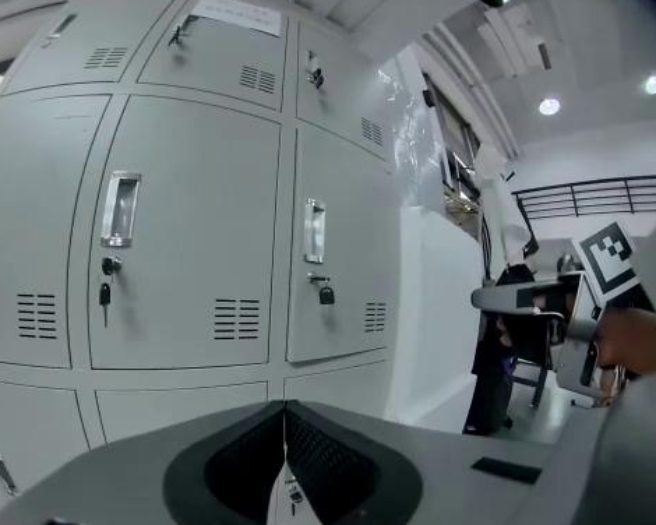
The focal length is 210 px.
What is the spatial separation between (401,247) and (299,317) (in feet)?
1.028

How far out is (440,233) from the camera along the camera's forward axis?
56.0cm

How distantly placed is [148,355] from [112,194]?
226 millimetres

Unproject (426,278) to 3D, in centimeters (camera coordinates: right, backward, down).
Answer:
(23.6, -49.9, 3.3)

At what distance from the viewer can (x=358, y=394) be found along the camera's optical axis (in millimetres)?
404

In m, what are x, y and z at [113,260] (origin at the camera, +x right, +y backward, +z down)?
(-0.265, -0.183, -0.014)

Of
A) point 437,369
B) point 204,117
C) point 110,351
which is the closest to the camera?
point 110,351

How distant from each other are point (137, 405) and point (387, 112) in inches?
34.29

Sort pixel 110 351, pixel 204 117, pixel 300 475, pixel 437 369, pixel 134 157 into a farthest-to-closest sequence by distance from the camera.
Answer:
pixel 437 369
pixel 204 117
pixel 134 157
pixel 110 351
pixel 300 475

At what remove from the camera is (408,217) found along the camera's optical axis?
0.520 meters

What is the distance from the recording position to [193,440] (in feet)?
0.160

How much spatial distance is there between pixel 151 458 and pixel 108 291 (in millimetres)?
234

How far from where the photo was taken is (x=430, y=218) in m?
0.534

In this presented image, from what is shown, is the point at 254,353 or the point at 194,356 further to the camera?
the point at 254,353

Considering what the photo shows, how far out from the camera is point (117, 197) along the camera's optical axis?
193mm

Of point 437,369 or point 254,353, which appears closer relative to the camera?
point 254,353

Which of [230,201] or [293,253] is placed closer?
[230,201]

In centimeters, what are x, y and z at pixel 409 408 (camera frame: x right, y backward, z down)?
(22.4, -45.6, 35.7)

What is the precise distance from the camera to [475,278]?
0.713 m

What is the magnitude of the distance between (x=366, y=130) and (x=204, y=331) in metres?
0.561

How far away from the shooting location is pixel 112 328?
0.170m

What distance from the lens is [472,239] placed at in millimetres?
716

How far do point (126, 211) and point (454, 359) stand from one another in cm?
87.4
